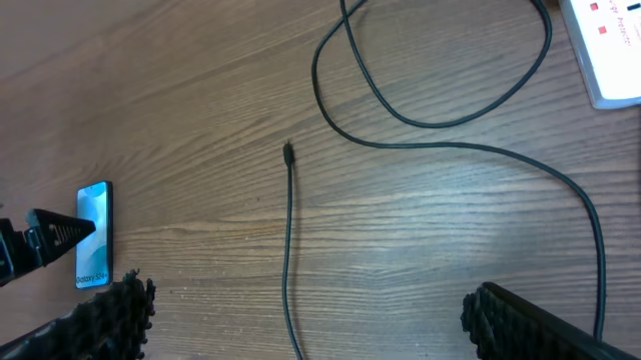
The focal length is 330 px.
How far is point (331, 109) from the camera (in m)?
0.374
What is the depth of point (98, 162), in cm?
53.3
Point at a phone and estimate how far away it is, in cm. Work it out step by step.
Pixel: (94, 249)
Edge pixels: (94, 184), (94, 286)
Size in pixels = 286 - 184 = 102 px
Actual size: about 15.6 cm
Depth = focal length * actual size / size in pixels = 330 * 15.6 / 102 = 50.5 cm
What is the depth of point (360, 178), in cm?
34.6
